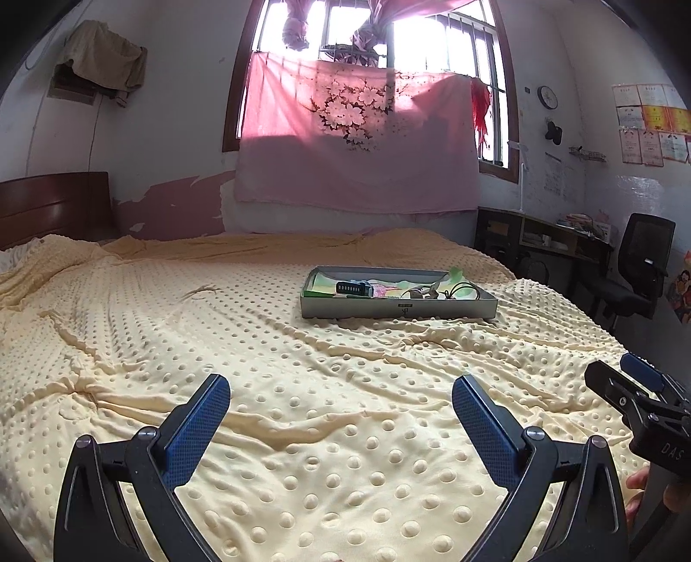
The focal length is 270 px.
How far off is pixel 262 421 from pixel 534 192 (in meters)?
1.944

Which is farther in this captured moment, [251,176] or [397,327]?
[251,176]

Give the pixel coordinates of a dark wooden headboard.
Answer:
(52,203)

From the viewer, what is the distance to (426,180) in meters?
1.272

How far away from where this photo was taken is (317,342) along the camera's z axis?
1.097 feet

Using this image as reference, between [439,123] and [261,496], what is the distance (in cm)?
163.5

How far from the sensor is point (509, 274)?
786 millimetres

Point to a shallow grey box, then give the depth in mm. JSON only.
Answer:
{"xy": [397, 309], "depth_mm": 413}

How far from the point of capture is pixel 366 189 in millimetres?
1288

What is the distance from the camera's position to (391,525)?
108mm

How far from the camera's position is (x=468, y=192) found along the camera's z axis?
1.280m

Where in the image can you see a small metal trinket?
[421,293]

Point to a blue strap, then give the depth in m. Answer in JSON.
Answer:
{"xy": [354, 288], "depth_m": 0.409}

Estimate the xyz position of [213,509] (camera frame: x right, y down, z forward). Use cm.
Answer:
(-8.1, 13.1, 11.4)

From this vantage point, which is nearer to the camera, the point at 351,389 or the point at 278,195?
the point at 351,389

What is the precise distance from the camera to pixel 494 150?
1.303 m

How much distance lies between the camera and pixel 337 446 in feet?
0.586

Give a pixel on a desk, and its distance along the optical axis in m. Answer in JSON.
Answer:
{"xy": [544, 242], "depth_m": 1.106}

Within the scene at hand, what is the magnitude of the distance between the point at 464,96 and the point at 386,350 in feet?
5.416

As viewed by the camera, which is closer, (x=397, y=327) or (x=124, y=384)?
(x=124, y=384)

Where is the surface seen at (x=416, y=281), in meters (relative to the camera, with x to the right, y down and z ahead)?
(0.185, -0.050, 0.644)

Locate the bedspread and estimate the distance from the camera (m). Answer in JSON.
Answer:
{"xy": [259, 368], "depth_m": 0.262}

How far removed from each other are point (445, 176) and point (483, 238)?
1.329 ft
